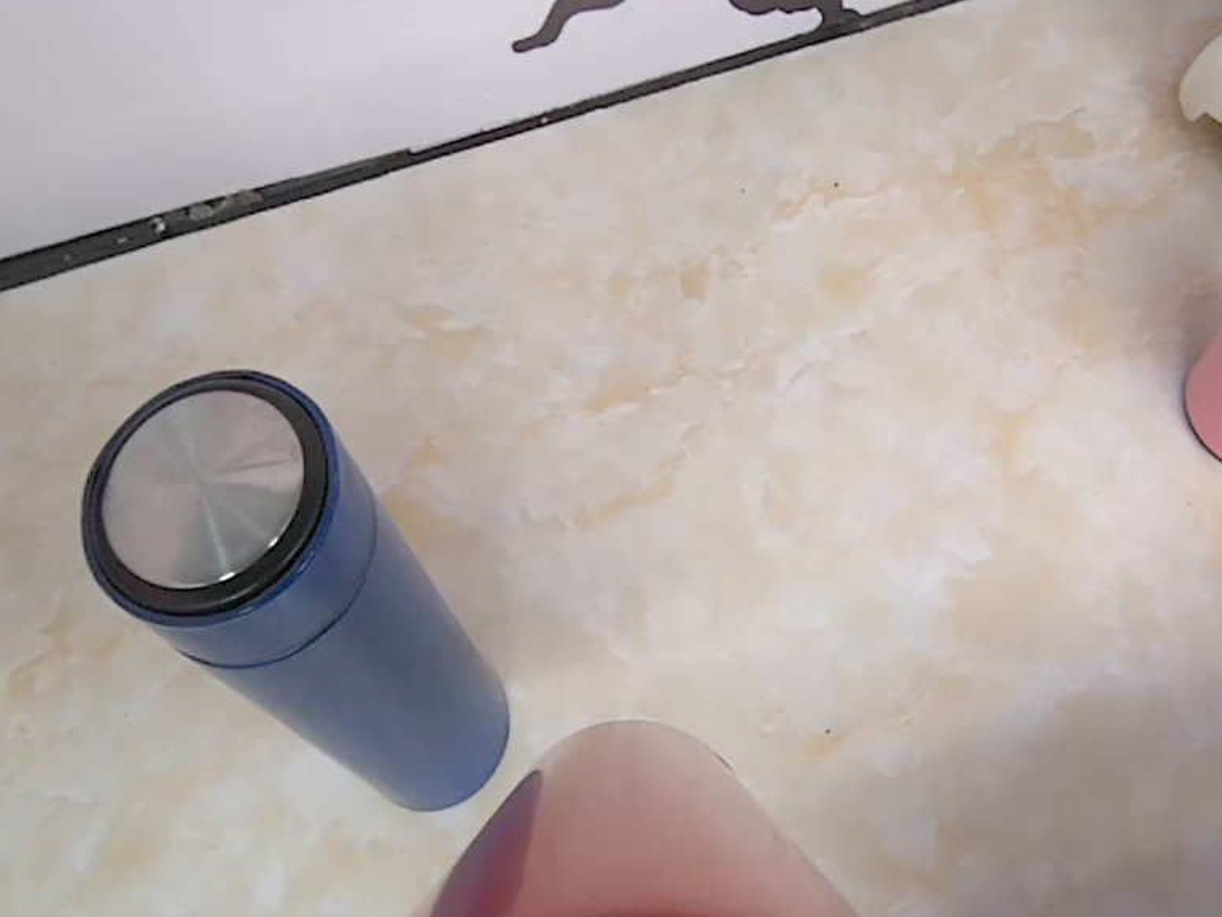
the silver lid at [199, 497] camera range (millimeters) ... 251
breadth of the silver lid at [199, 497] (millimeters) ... 49
